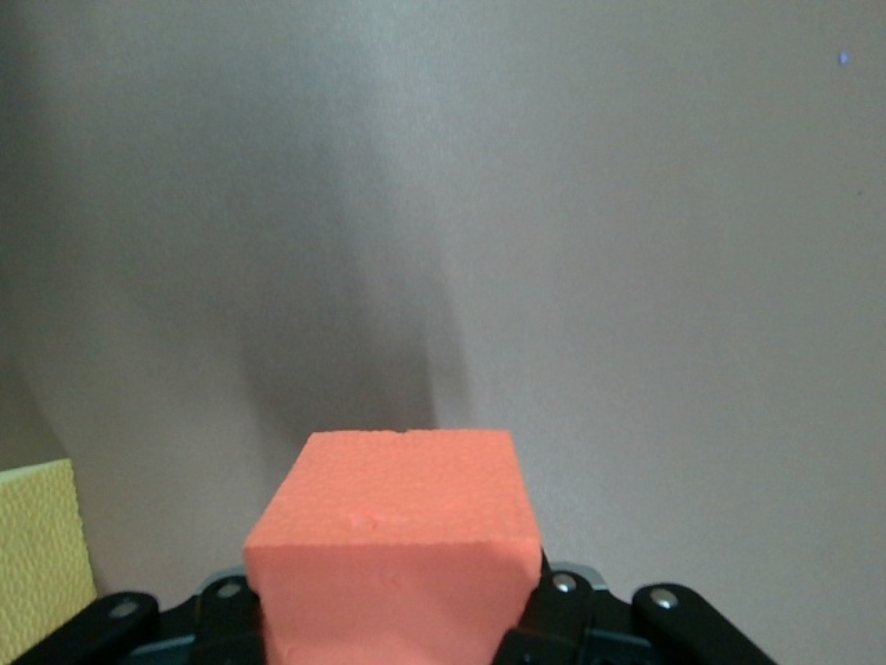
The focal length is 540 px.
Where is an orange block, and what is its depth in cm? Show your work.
Pixel: (392, 553)
Edges: (245, 547), (540, 547)
Span in pixels = 540 - 245 = 295 px
Real span ≈ 6.4 cm
Depth = focal length · real span / span in pixels = 540 · 6.4 / 295 = 11.7 cm
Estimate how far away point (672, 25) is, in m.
0.247
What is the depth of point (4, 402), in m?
0.219
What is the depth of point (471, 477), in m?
0.149
